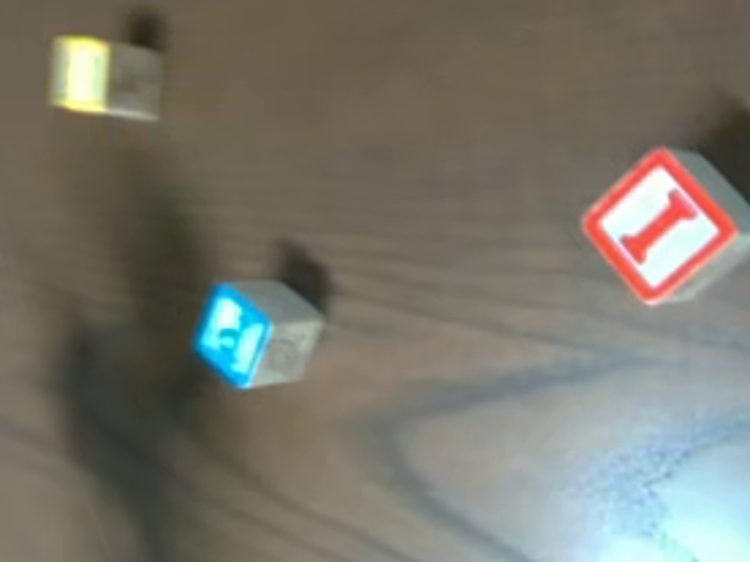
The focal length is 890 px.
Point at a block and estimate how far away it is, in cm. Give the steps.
Pixel: (669, 226)
Edge pixels: (625, 177), (716, 275)
Size in the image = sqrt((716 - 625)^2 + (275 - 177)^2) = 134 px
Physical size: about 3.3 cm
Distance = focal length * physical size / size in the image = 890 * 3.3 / 134 = 21.9 cm
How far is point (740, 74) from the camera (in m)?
0.24
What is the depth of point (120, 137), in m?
0.41
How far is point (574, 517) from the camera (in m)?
0.27
